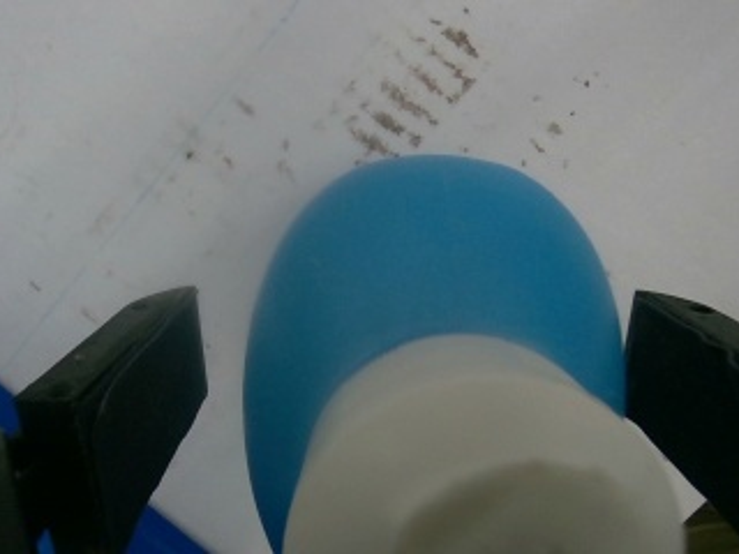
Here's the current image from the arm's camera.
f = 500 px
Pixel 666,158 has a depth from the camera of 221 millimeters.
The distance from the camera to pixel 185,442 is 237 millimeters.
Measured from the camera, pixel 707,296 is 232 millimeters away.
